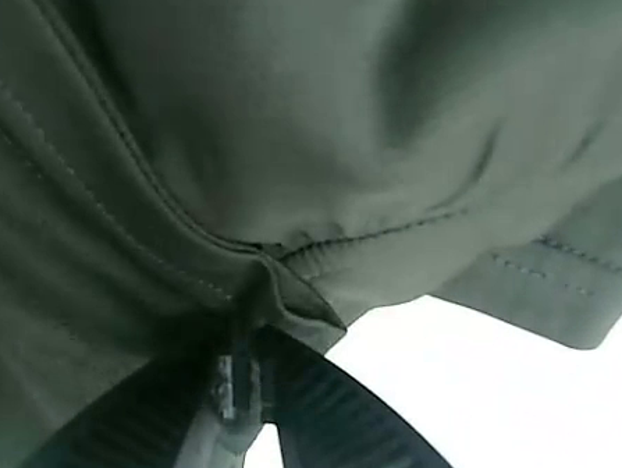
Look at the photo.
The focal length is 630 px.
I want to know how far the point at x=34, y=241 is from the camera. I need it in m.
0.113
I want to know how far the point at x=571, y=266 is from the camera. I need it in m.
0.121
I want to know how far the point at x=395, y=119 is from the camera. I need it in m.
0.099
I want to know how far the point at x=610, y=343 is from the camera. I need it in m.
0.144
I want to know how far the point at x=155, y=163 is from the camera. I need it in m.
0.107
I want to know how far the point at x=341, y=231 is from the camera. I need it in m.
0.114
